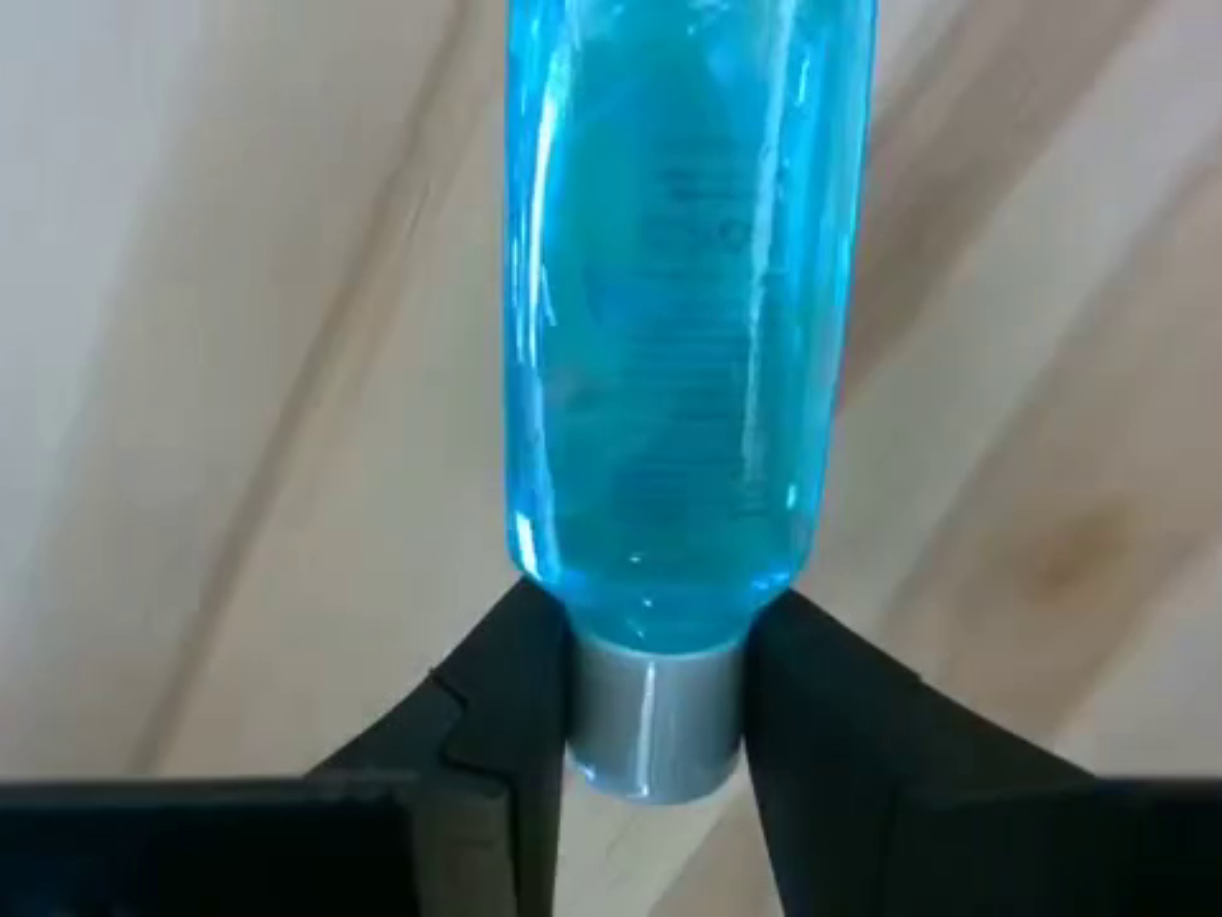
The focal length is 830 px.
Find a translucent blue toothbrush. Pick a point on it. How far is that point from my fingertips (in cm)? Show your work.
Where the fingertips would meet: pixel (649, 611), depth ≈ 11.0 cm
Translucent blue toothbrush: pixel (686, 304), depth ≈ 7.8 cm
Ahead = object depth − fingertip depth = 7.8 − 11.0 = -3.2 cm
Right of the fingertips ≈ 0.1 cm
Down from the fingertips ≈ -3.4 cm
Total distance = √(ahead² + right² + down²) = √((-3.2)² + 0.1² + (-3.4)²) = 4.7 cm
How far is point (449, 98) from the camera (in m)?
0.121
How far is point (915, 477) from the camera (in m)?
0.138
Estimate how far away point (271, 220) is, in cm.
12.6
